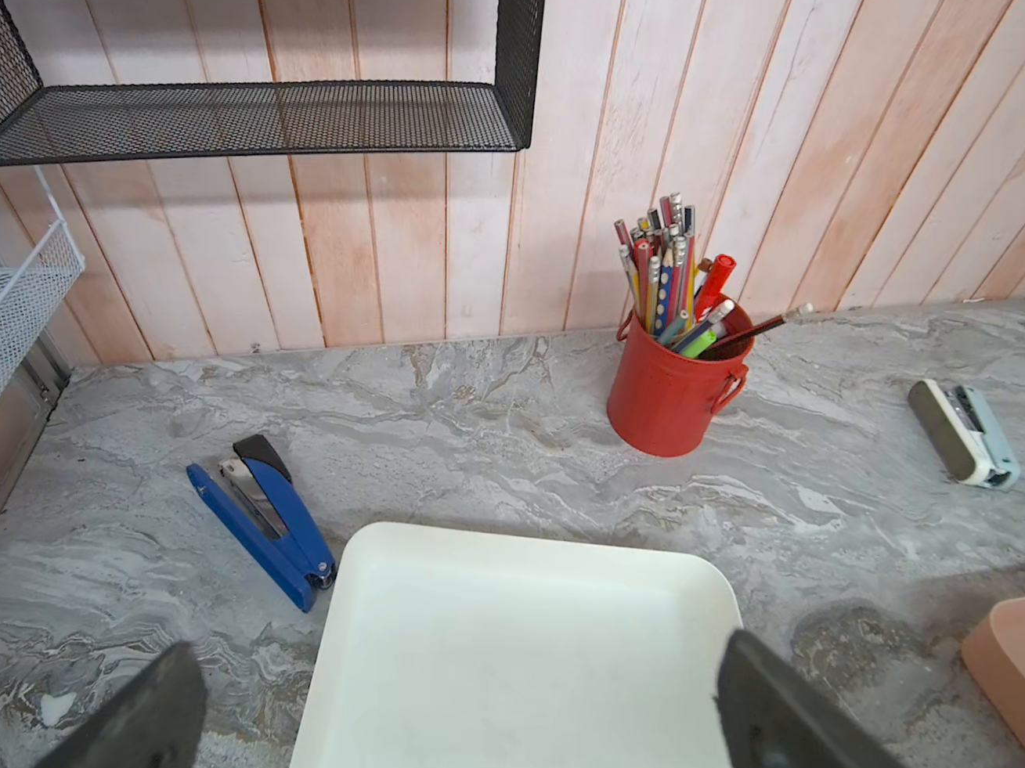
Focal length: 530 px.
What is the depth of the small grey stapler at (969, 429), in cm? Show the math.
True span ≈ 5.7 cm
Endpoints: (936, 449), (994, 415)
Span in pixels = √((994 - 936)² + (449 - 415)²) = 67 px
Distance = focal length · true span / span in pixels = 530 · 5.7 / 67 = 45.1 cm
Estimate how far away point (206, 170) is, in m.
0.459
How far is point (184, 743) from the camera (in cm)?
8.7
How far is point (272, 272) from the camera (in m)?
0.524
